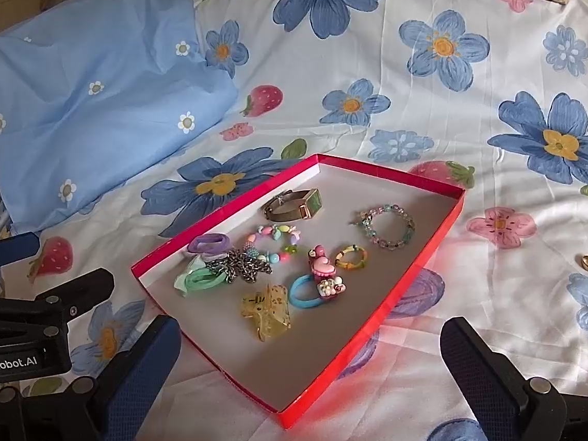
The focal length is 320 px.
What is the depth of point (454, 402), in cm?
15.8
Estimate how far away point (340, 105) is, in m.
0.64
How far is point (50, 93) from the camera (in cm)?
52.2
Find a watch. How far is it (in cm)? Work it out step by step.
Location: (291, 206)
Edge pixels: (262, 209), (321, 202)
Apparent size = √((321 − 262)² + (209 − 202)²) = 59 px
Real size ≈ 6.9 cm
Distance = focal length × real size ÷ apparent size = 320 × 6.9 ÷ 59 = 37.4 cm
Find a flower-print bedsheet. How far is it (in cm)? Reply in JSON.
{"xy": [509, 101], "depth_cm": 49.2}
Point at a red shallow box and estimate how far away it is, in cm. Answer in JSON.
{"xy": [286, 372], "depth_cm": 19.8}
